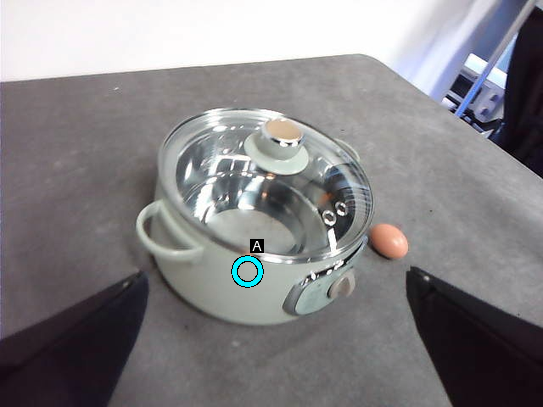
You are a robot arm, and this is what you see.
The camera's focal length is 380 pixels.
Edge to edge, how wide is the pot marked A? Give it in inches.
Approximately 8.5 in
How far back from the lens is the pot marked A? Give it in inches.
Approximately 13.6 in
